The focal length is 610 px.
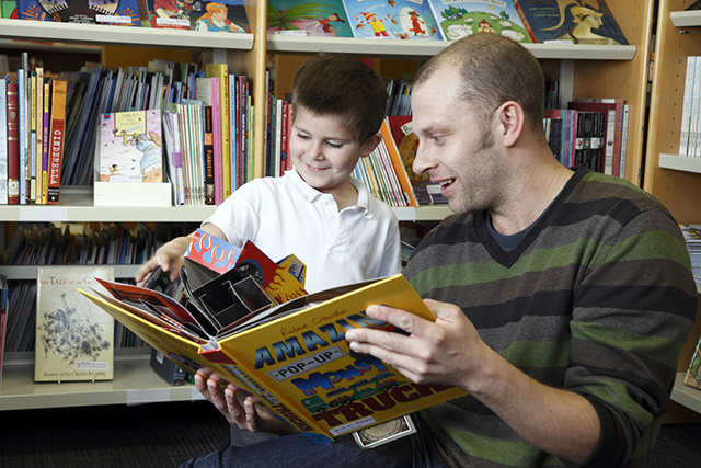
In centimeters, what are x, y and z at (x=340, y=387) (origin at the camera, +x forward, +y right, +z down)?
(80, -1, 20)

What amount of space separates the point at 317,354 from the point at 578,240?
1.44ft

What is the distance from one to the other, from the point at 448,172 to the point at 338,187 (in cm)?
49

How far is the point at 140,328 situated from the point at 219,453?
0.29 meters

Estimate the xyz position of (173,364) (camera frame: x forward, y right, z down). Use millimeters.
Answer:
(1889, -547, 403)

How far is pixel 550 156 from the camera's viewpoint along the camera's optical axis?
1.06 m

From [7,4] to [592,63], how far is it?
6.47 ft

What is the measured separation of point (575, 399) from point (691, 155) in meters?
1.57

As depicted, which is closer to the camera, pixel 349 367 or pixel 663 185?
pixel 349 367

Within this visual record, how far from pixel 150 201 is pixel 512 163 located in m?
1.15

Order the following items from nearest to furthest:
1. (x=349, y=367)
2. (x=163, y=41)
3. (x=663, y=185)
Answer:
(x=349, y=367), (x=163, y=41), (x=663, y=185)

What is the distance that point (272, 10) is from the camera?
1.93 m

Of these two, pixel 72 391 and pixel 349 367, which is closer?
pixel 349 367

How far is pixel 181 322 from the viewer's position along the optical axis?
80 centimetres

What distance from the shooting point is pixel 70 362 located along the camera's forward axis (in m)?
1.87

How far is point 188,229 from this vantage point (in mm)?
2158

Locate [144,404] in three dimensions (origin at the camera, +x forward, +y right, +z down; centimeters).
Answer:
(217, -73, 61)

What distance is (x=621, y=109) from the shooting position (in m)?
2.15

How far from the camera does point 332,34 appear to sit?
193 cm

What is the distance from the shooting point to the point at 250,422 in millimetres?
1022

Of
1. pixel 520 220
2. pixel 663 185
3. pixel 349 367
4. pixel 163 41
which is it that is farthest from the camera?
pixel 663 185

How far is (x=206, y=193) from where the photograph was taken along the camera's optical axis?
185cm

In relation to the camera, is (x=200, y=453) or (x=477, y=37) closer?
(x=477, y=37)
